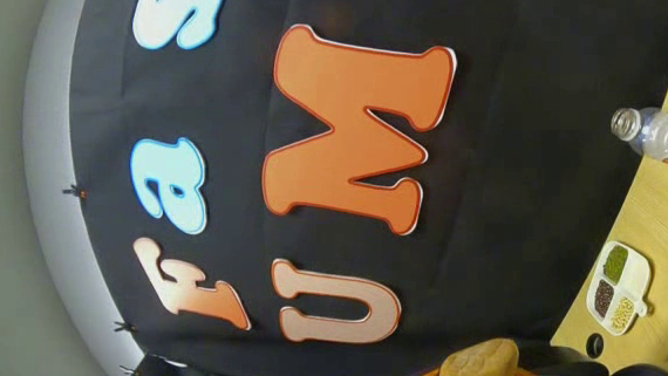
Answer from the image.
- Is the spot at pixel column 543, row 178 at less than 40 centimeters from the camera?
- No
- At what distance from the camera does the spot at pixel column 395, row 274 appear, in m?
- About 0.733 meters from the camera.
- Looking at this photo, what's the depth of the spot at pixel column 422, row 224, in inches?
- About 26.6 inches.
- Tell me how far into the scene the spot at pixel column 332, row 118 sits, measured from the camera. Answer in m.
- Close to 0.632 meters.
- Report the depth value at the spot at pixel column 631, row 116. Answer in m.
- 0.321 meters or so.
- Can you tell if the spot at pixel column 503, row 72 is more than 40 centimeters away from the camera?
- Yes
